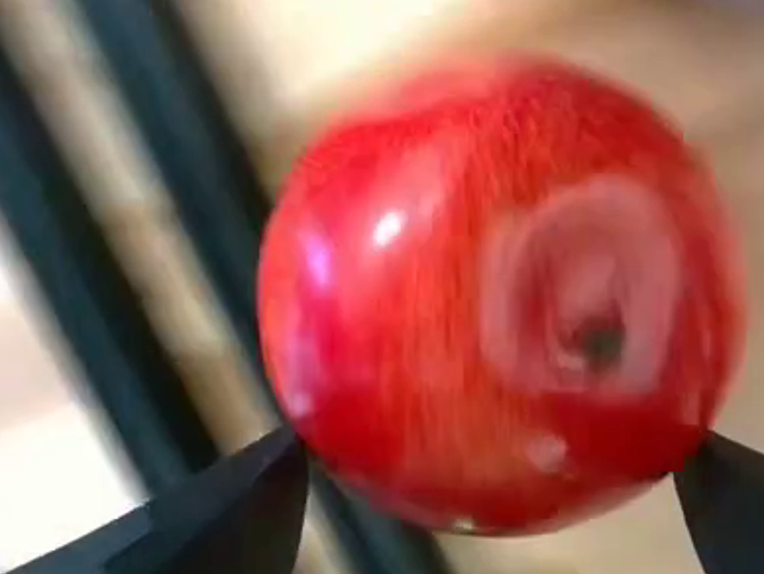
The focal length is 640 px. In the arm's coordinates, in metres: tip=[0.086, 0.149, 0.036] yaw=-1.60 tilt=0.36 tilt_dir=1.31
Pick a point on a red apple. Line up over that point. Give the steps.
Red apple: at (491, 299)
Spot straight below the gripper: (496, 457)
Gap right in the image ≈ 0.005 m
Gap up in the image ≈ 0.032 m
Image right, in the arm's axes = (cos(yaw), sin(yaw)) = (cos(-1.60), sin(-1.60)) = (-0.029, -1.000)
Image up, in the arm's axes = (-sin(yaw), cos(yaw)) = (1.000, -0.029)
Move = gap right * image right + gap up * image up = 0.005 * (-0.029, -1.000) + 0.032 * (1.000, -0.029) = (0.032, -0.006) m
New position = tip + move = (0.086, 0.149) + (0.032, -0.006) = (0.118, 0.143) m
Length of the move = sqrt(0.032^2 + (-0.006)^2) = 0.033 m
Lined up before the move (within 0.02 m)? 0.033 >= 0.02, so no
